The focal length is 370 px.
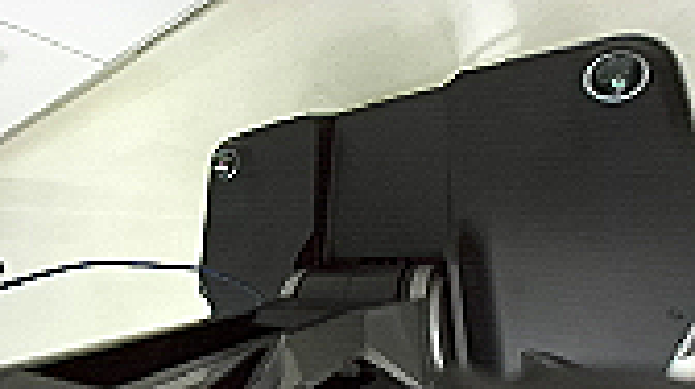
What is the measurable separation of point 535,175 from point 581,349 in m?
0.176

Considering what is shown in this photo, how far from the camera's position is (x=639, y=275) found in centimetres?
35.1

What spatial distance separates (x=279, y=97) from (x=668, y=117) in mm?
782

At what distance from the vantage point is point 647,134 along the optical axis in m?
0.363

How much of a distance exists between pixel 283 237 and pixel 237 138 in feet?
0.681

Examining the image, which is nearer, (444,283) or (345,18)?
(444,283)

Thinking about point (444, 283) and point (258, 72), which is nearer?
point (444, 283)

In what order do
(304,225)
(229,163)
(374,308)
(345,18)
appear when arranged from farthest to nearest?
(345,18) → (229,163) → (304,225) → (374,308)

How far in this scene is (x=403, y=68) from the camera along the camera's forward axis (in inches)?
31.73

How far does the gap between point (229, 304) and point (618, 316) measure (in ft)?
1.609

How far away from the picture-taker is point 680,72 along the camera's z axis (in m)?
0.359

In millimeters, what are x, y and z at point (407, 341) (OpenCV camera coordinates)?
(52, 126, 319)

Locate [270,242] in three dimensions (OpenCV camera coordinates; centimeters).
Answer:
(-11.2, 7.1, 55.5)

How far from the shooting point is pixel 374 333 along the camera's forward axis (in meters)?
0.292

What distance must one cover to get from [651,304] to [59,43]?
1356 millimetres

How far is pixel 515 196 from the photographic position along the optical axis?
0.402 m

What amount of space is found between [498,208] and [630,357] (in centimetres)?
17.7

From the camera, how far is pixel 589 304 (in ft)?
1.189

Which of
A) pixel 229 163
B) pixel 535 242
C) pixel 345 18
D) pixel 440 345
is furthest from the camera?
pixel 345 18

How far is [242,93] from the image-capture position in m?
1.015

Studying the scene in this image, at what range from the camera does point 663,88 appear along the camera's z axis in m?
0.361

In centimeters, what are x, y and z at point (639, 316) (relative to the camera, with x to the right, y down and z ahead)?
(27.1, 11.4, 34.6)
